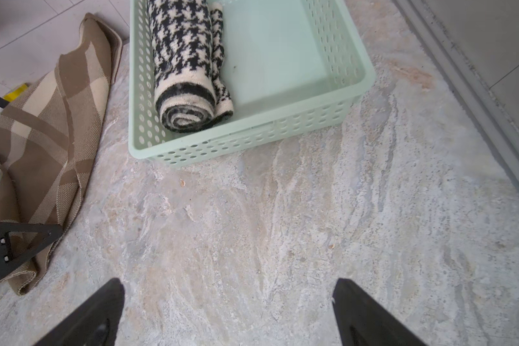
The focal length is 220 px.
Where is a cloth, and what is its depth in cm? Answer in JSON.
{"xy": [193, 103], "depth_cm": 26.3}
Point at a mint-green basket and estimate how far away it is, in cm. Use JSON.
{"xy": [296, 71], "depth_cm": 30.7}
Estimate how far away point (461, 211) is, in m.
0.216
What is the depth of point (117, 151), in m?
0.373
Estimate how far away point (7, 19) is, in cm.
40.3
